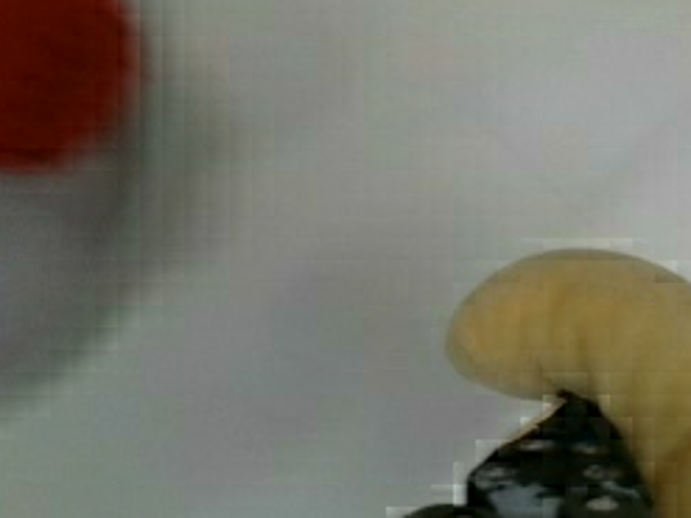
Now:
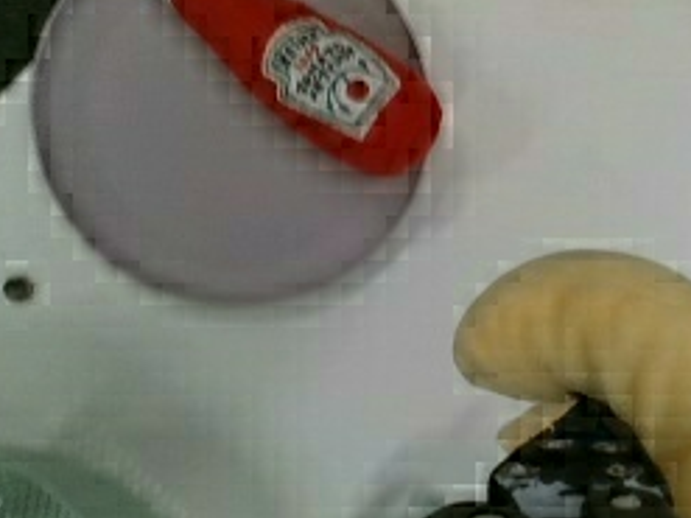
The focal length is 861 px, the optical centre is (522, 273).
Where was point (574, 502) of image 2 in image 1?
on the gripper
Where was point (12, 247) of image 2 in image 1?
out of view
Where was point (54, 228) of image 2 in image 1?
out of view
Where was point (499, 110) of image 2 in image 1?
out of view
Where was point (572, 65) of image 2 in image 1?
out of view
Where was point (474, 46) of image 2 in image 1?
out of view
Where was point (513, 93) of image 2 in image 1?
out of view
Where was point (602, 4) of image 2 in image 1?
out of view
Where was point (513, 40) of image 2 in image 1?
out of view
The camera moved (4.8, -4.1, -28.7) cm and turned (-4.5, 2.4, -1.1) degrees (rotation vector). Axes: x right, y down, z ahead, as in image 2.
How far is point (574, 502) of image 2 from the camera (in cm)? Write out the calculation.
Match in image 1: it moves with the camera, so can't triangulate
Depth ~ 11.7 cm
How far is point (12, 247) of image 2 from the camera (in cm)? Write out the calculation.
Match in image 1: out of view, so can't triangulate
Depth ~ 52.5 cm
